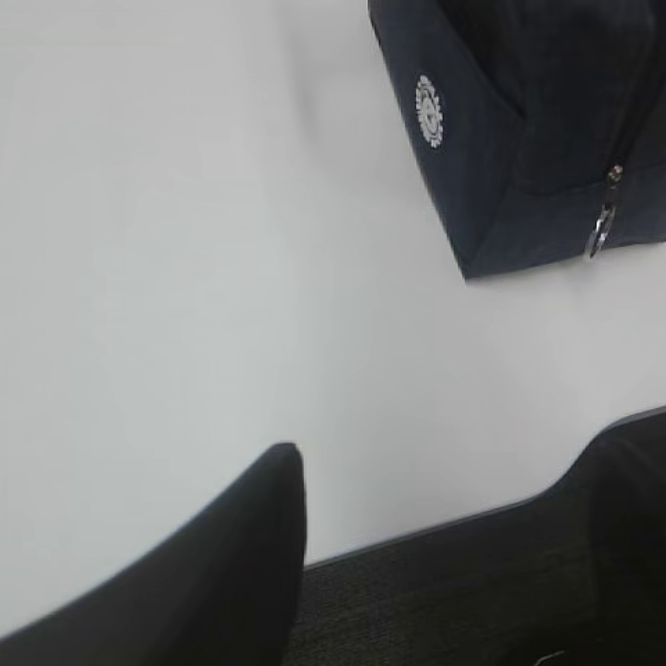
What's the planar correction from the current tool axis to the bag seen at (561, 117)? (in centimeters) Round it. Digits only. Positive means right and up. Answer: (4, 5)
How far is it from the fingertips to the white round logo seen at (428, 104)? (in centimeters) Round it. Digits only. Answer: 25
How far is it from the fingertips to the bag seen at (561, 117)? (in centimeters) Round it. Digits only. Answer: 17
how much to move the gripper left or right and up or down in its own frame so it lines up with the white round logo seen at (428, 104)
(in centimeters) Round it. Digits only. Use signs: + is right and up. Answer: (-1, 5)
